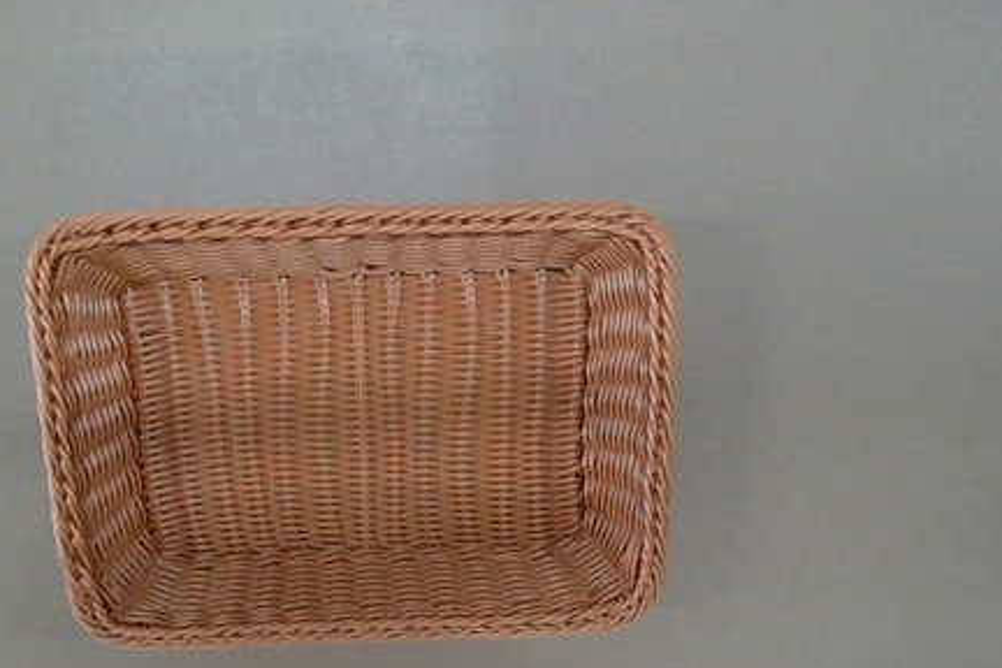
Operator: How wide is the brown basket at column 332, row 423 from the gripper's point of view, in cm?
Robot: about 23.8 centimetres
